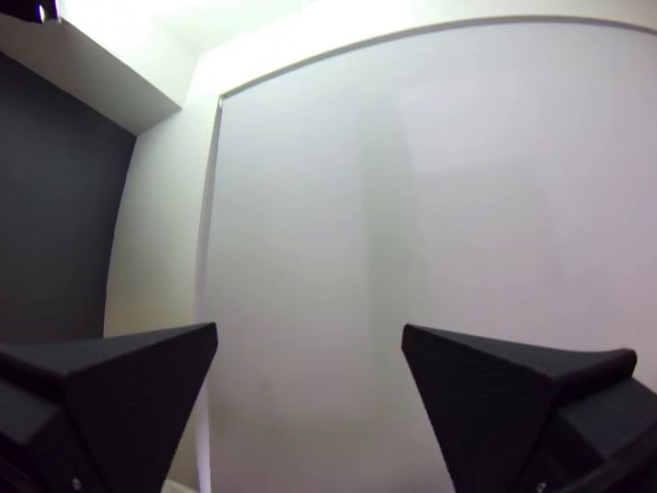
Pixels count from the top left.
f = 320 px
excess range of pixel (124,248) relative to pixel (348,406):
37.7cm.
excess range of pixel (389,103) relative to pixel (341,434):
17.6cm.
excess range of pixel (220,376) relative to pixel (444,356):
66.8cm.
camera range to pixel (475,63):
72.7cm.
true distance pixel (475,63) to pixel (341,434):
103.4cm.
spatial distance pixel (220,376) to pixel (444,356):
80.3cm.
